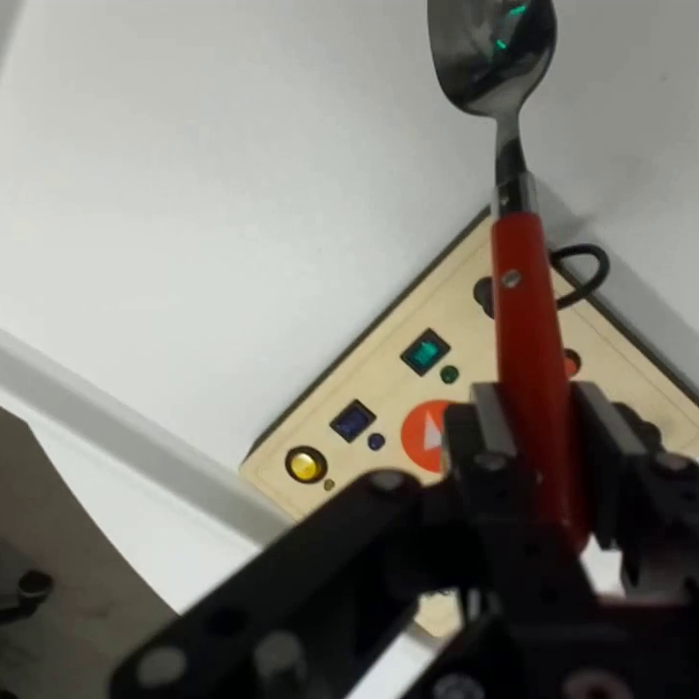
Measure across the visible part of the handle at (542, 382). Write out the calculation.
Actual size ≈ 1.5 cm
Endpoints: (501, 389), (568, 378)
Apparent size = sqrt((568 - 501)^2 + (389 - 378)^2) = 68 px
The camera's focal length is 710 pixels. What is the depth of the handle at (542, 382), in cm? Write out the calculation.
Distance from the camera = focal length * actual size / apparent size = 710 * 1.5 / 68 = 15.7 cm
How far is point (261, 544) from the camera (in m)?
0.417
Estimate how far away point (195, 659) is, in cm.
8.5
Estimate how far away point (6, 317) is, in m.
0.407
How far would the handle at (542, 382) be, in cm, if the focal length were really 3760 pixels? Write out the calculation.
Distance from the camera = focal length * actual size / apparent size = 3760 * 1.5 / 68 = 82.9 cm
